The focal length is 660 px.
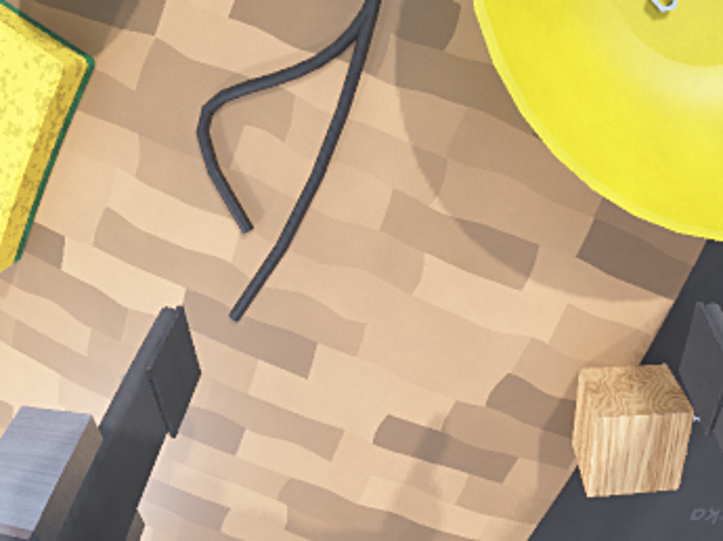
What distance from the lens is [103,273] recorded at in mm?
277

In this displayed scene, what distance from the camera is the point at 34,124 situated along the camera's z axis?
0.23 m

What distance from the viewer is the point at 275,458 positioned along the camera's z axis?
30.0cm

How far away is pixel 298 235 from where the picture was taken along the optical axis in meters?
0.26

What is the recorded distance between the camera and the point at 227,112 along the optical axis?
24.5cm

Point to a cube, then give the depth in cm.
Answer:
(631, 428), 22.9 cm

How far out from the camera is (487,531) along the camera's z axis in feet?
0.99

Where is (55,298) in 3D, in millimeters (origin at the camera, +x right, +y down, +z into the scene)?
(-144, 15, 286)

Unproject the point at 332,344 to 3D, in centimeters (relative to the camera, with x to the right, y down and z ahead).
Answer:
(-1.2, 3.1, 27.4)

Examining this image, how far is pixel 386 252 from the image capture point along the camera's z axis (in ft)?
0.84

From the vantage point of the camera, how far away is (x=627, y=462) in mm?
234
